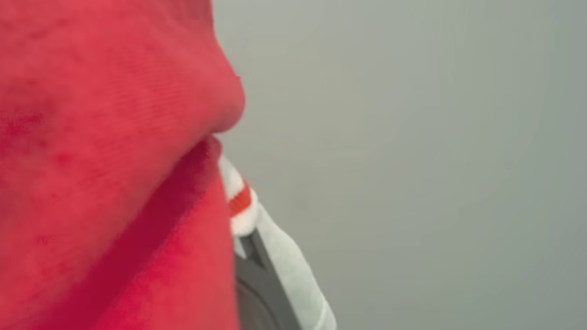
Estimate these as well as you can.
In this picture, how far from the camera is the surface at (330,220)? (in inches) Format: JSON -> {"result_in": 23.9}
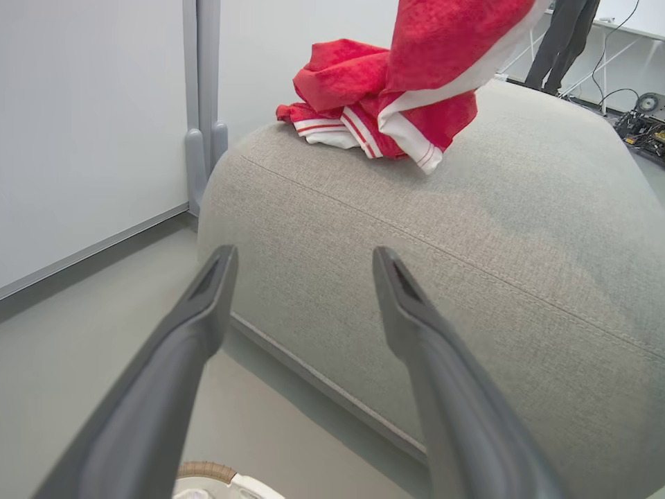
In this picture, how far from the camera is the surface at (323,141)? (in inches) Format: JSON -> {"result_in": 14.7}
